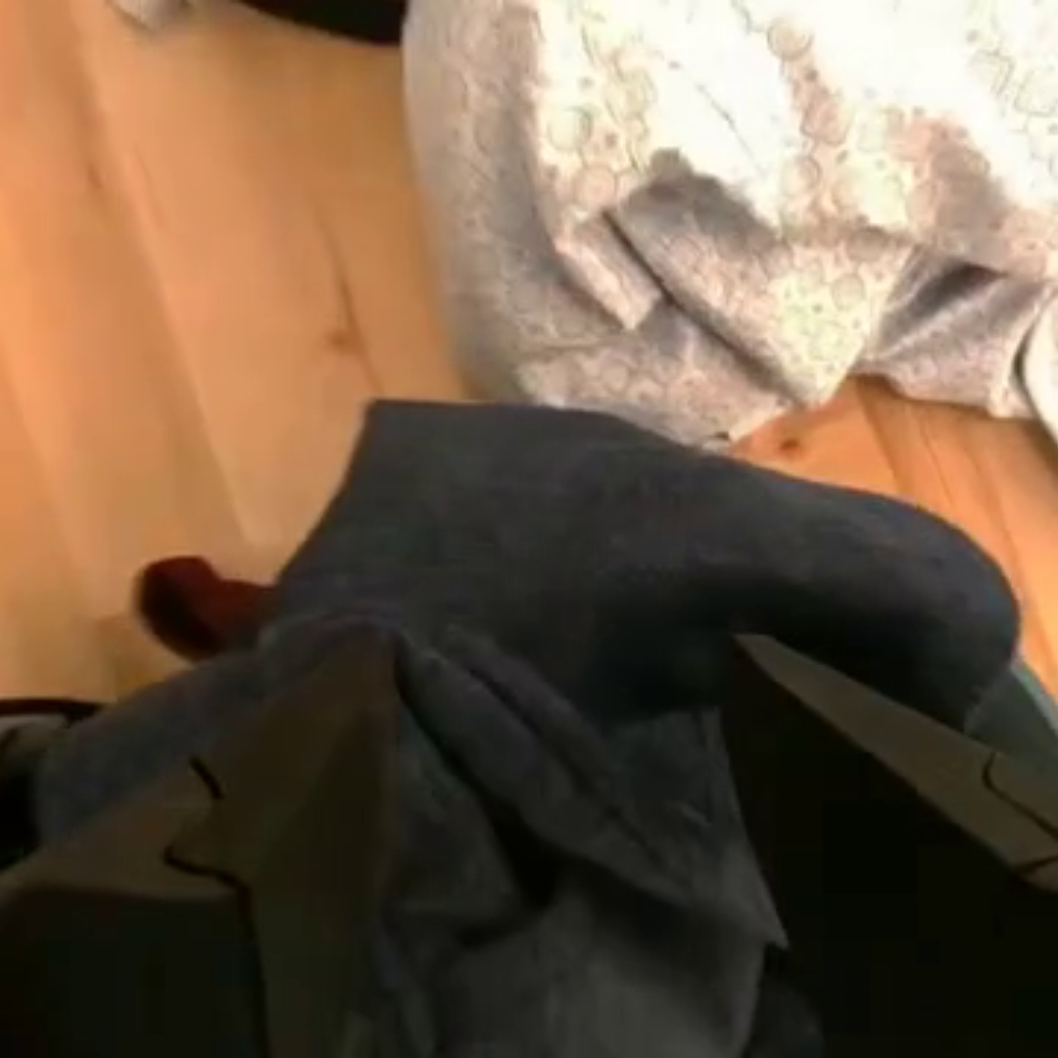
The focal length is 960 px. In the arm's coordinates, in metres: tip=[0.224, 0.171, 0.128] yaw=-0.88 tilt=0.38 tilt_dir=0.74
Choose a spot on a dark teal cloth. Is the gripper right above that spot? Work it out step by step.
Dark teal cloth: at (580, 733)
Spot straight below the gripper: (573, 681)
Error right in the picture ≈ 0.001 m
Error up in the picture ≈ -0.006 m
Picture right, in the arm's axes = (cos(yaw), sin(yaw)) = (cos(-0.88), sin(-0.88)) = (0.637, -0.771)
Picture up, in the arm's axes = (-sin(yaw), cos(yaw)) = (0.771, 0.637)
Move = error right * picture right + error up * picture up = 0.001 * (0.637, -0.771) + (-0.006) * (0.771, 0.637) = (-0.004, -0.005) m
New position = tip + move = (0.224, 0.171) + (-0.004, -0.005) = (0.220, 0.166) m
Distance to move = sqrt((-0.004)^2 + (-0.005)^2) = 0.006 m
Lined up (within 0.02 m)? 0.006 < 0.02, so yes
